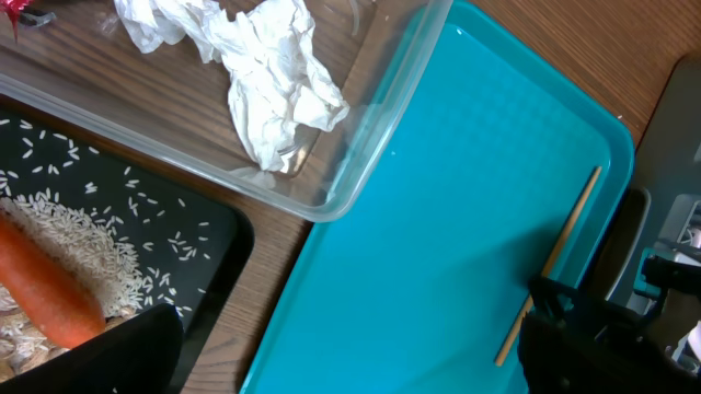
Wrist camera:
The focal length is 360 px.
I need to know: is the spot at pixel (325, 91) nearer the camera than the spot at pixel (514, 30) is? Yes or no? Answer: Yes.
Tell me the distance from the camera to the spot at pixel (530, 354). Measure in mm. Roughly is fine. Answer: 90 mm.
Judge whether the spot at pixel (674, 347) lies more than 100 mm away from the camera. Yes or no? Answer: Yes.
i need the depth for the spot at pixel (243, 312)
Measure in mm. Roughly is fine. Answer: 289 mm.
